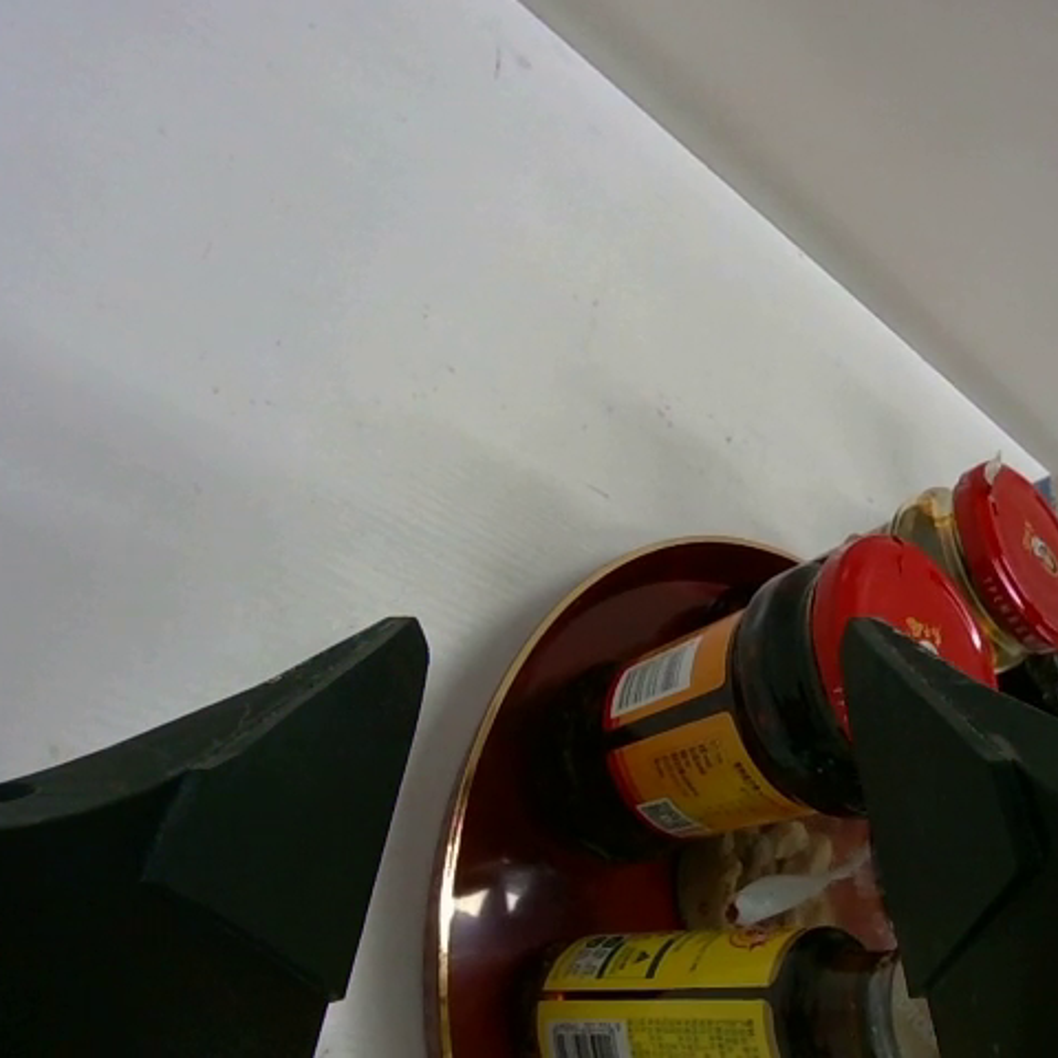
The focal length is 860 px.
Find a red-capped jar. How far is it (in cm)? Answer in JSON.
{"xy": [719, 732], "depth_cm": 21.6}
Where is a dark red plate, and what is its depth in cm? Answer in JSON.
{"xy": [512, 893], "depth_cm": 25.5}
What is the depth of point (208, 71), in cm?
30.6
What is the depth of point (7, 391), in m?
0.23
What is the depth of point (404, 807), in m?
0.25
